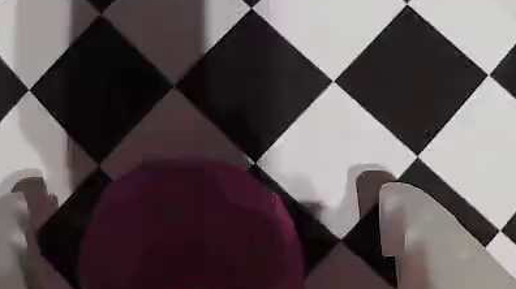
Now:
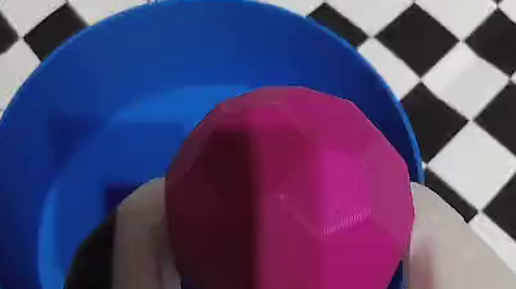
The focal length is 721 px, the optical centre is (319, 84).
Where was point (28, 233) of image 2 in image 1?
out of view
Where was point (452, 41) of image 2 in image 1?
out of view
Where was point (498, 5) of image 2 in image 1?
out of view
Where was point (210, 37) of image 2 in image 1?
out of view
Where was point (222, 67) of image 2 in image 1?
out of view
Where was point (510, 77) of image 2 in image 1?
out of view
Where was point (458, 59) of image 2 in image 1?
out of view
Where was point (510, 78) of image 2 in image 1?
out of view
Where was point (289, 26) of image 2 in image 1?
out of view
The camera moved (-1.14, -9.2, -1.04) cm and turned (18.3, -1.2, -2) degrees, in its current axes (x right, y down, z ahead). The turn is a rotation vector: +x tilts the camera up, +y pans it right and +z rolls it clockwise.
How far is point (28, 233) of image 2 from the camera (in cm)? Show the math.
In image 1: out of view, so can't triangulate
Estimated depth ≈ 17.1 cm
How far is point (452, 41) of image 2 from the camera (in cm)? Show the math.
In image 1: out of view, so can't triangulate
Estimated depth ≈ 21.8 cm
